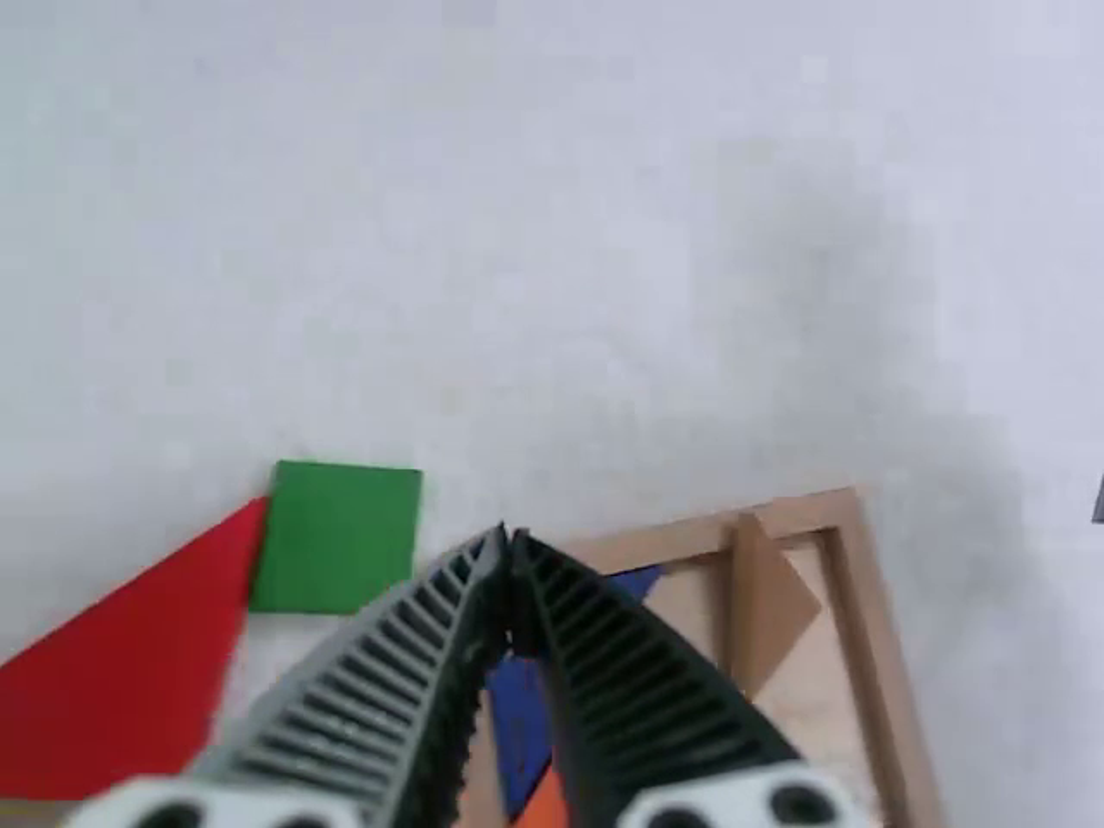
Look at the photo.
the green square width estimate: 3.5 cm
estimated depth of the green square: 18.3 cm
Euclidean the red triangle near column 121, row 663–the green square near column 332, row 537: 5.3 cm
